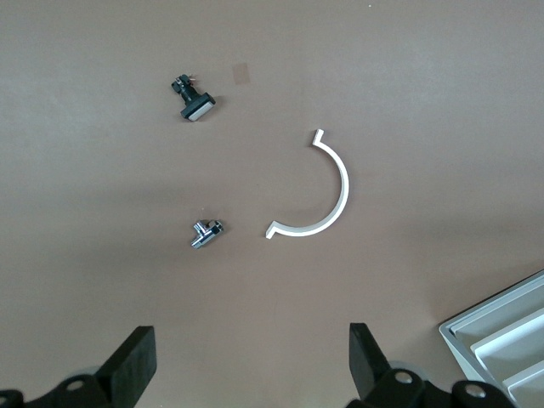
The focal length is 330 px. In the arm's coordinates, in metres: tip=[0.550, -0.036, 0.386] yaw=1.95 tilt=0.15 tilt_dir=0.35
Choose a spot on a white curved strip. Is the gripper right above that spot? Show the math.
White curved strip: at (276, 227)
Where the gripper would land: (269, 188)
Error right in the picture ≈ 0.012 m
Error up in the picture ≈ -0.063 m
Picture right, in the arm's axes = (cos(yaw), sin(yaw)) = (cos(1.95), sin(1.95)) = (-0.370, 0.929)
Picture up, in the arm's axes = (-sin(yaw), cos(yaw)) = (-0.929, -0.370)
Move = error right × picture right + error up × picture up = 0.012 × (-0.370, 0.929) + (-0.063) × (-0.929, -0.370) = (0.054, 0.034) m
Target = tip + move = (0.550, -0.036) + (0.054, 0.034) = (0.604, -0.002) m
Distance to move = √(0.054² + 0.034²) = 0.064 m
Lined up (within 0.02 m)? 0.064 ≥ 0.02, so no
